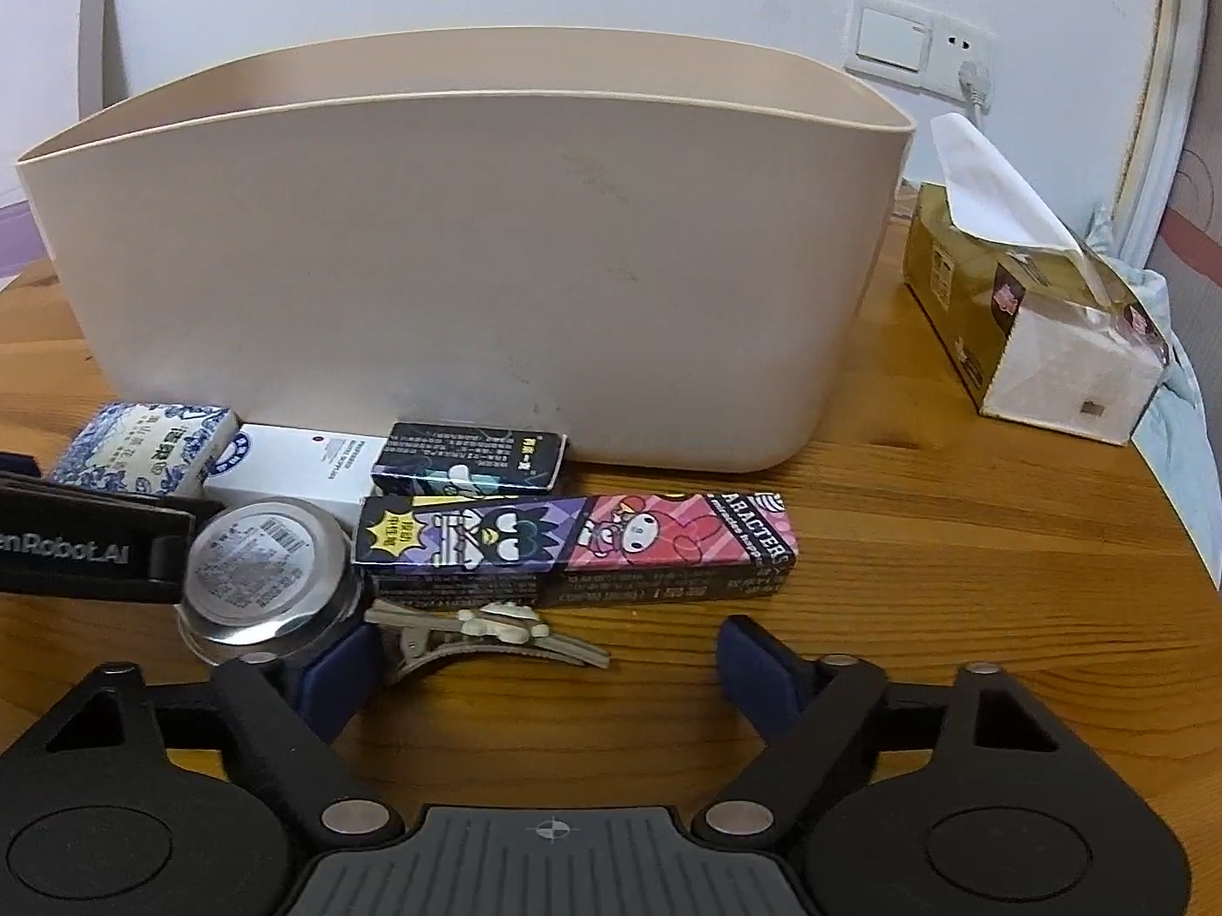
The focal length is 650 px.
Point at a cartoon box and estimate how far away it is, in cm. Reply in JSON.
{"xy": [598, 547], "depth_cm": 15.8}
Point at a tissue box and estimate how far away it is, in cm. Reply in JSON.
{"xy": [1038, 353], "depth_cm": 21.2}
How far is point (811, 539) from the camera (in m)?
0.189
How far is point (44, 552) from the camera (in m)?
0.106
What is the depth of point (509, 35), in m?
0.270
